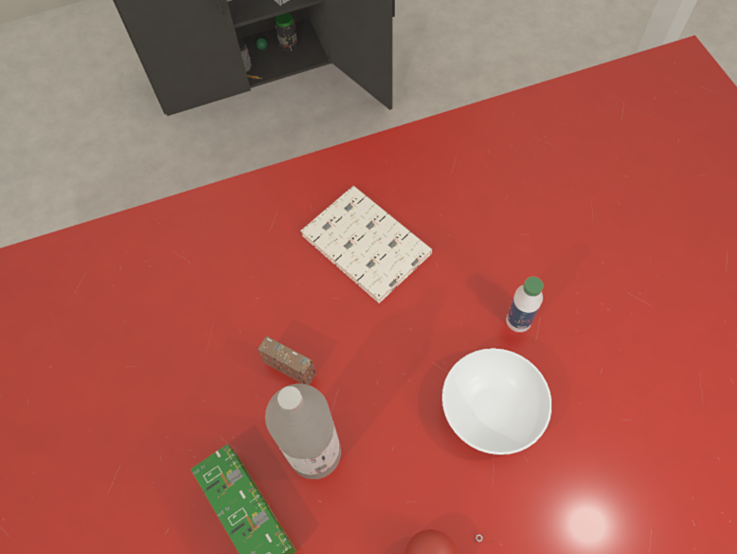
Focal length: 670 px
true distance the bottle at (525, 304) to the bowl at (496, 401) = 175 mm
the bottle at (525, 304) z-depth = 1118 mm
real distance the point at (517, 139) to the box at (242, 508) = 900 mm
